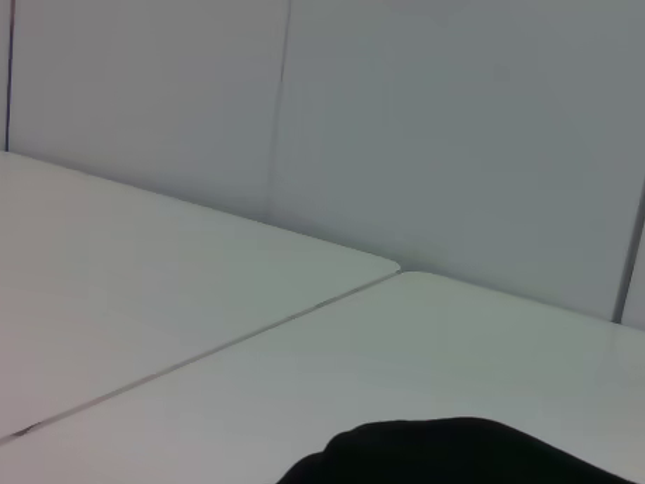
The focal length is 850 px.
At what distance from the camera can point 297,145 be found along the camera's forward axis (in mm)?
919

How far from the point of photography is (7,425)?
1.470 ft

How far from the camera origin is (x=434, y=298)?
0.756 m

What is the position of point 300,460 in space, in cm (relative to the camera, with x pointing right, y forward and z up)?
(-1.1, 42.0, -10.7)

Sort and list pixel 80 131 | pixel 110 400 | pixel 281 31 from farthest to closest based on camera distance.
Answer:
pixel 80 131, pixel 281 31, pixel 110 400

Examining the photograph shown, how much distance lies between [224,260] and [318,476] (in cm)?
40.4

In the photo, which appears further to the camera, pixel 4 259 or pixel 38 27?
pixel 38 27

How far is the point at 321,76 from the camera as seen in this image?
2.922ft

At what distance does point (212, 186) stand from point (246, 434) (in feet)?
1.796

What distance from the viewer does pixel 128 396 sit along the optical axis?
49.9 cm

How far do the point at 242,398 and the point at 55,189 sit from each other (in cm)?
53.1

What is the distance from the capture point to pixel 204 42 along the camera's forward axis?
3.140 feet

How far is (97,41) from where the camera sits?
40.55 inches

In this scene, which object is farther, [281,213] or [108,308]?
[281,213]

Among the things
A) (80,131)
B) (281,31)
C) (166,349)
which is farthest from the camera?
(80,131)

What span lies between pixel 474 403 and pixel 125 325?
0.803 feet

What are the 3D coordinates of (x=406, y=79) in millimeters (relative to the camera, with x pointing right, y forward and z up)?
(83, 839, 160)

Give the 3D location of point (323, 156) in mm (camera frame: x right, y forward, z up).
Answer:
(1, 903, 90)

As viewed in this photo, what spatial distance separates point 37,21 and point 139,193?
26.3cm

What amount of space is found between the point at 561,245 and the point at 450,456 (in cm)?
40.9

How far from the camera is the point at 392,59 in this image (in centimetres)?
84.5

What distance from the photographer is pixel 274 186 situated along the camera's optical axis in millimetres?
941
